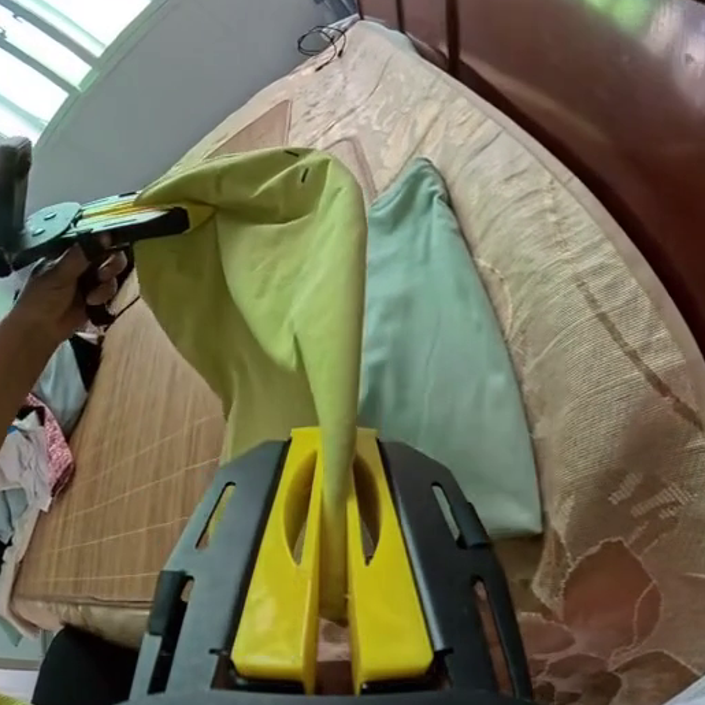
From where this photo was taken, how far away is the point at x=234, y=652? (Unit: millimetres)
Roughly 50 millimetres from the viewpoint.
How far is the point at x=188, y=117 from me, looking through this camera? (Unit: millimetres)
The point at x=188, y=117 sits about 1895 millimetres away.
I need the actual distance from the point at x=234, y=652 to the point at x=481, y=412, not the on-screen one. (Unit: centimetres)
It's about 26.7 centimetres.
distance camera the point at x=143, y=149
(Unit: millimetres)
Estimated at 1994 millimetres.
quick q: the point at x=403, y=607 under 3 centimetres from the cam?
No.
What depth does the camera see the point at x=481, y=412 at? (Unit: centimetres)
That's 28.8 centimetres.
